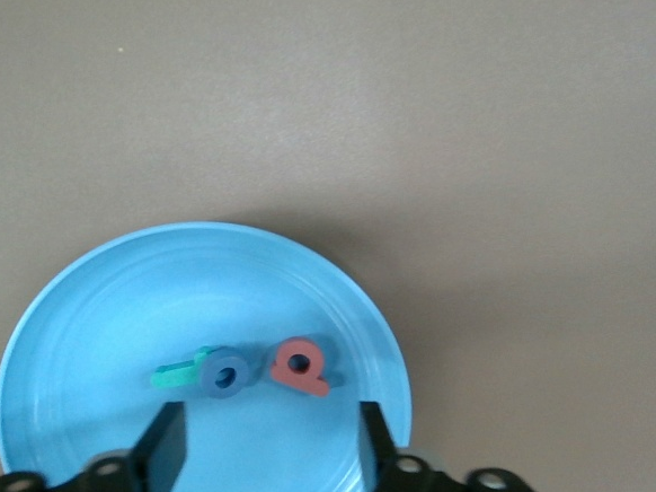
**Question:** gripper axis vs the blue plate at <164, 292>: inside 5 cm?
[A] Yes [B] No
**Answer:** [B]

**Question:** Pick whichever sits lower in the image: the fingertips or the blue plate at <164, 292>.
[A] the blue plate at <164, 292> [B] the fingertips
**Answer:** [B]

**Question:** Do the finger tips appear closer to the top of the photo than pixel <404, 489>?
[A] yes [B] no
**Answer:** [A]

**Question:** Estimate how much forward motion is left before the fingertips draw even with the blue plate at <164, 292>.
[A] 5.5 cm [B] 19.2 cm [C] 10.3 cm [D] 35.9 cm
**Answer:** [A]

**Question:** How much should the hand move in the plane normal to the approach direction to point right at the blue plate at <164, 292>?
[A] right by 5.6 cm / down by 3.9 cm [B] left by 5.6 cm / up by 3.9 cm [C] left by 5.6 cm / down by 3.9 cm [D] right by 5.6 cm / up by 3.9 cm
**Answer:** [B]

